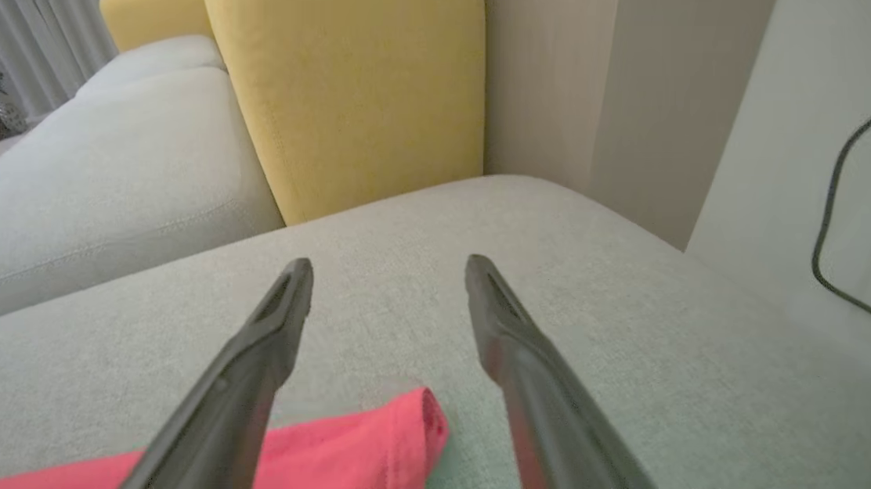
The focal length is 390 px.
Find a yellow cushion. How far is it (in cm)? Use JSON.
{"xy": [346, 2], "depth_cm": 39.1}
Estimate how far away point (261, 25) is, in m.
0.386
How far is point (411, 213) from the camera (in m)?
0.373
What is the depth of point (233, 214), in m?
0.540
